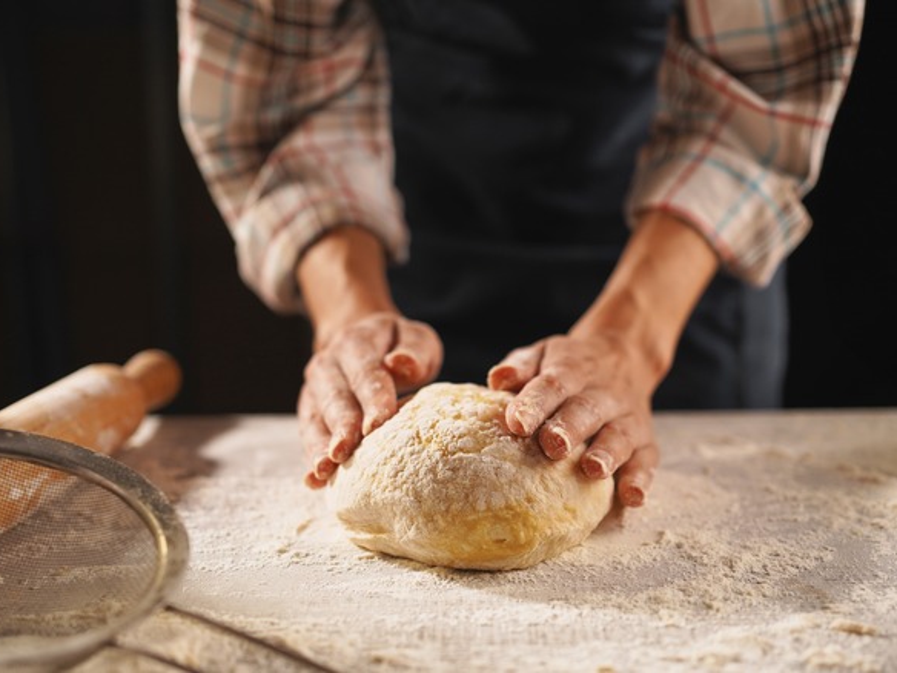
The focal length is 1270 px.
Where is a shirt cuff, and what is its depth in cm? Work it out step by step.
Pixel: (303, 228)
Endpoints: (238, 261), (397, 198)
Apparent size = sqrt((397 - 238)^2 + (261 - 198)^2) = 171 px
Physical size ≈ 13.7 cm
Distance = focal length * physical size / apparent size = 1270 * 13.7 / 171 = 101.7 cm
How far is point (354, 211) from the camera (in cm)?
101.1
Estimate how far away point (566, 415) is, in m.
0.75
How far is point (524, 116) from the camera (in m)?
1.09
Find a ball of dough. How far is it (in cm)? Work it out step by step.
Pixel: (463, 487)
Endpoints: (337, 472), (607, 506)
Apparent size = sqrt((607 - 337)^2 + (506 - 472)^2) = 272 px
Physical size ≈ 15.4 cm
Distance = focal length * physical size / apparent size = 1270 * 15.4 / 272 = 71.9 cm
